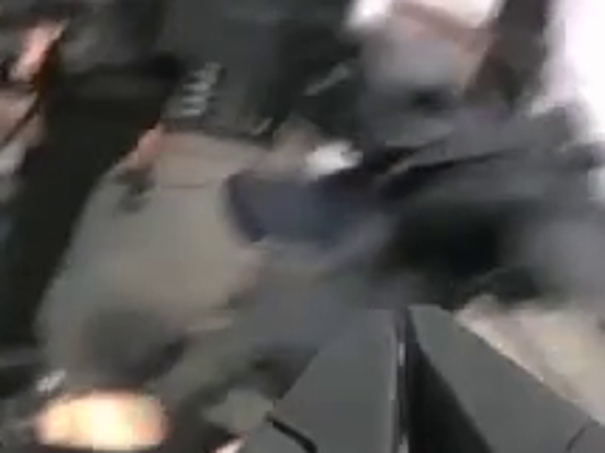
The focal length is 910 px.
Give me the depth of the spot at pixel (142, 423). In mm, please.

about 949 mm

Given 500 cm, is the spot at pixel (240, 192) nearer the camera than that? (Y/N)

Y

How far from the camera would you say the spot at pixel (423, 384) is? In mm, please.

about 88 mm

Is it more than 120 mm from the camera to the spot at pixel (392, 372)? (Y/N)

N

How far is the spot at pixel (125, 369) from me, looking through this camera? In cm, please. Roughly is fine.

about 274 cm

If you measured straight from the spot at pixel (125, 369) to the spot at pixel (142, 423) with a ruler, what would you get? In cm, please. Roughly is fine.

about 184 cm

